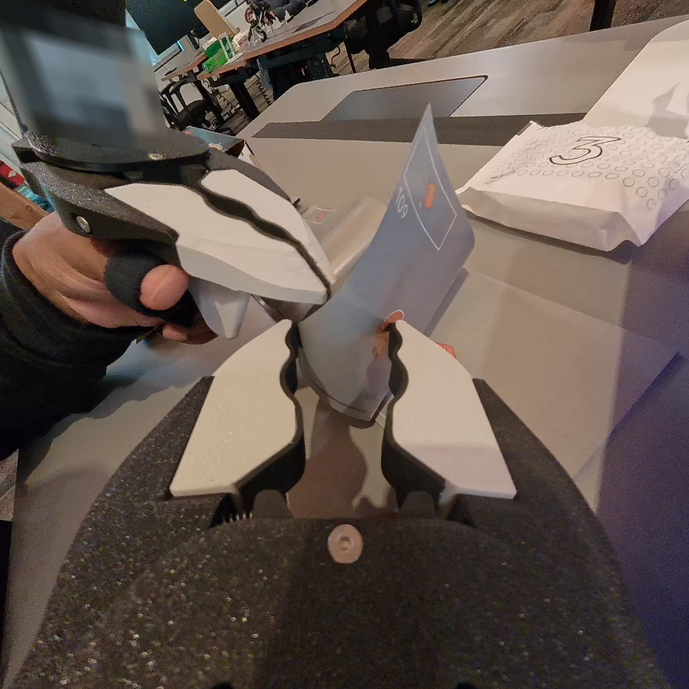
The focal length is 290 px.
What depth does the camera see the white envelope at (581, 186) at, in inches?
6.8 inches.

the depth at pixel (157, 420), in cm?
26.5 centimetres.

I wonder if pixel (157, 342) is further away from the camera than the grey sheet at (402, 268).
Yes.

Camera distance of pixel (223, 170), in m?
0.146 metres.

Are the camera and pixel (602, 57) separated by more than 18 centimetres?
Yes.

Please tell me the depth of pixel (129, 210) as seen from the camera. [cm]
10.4 centimetres.

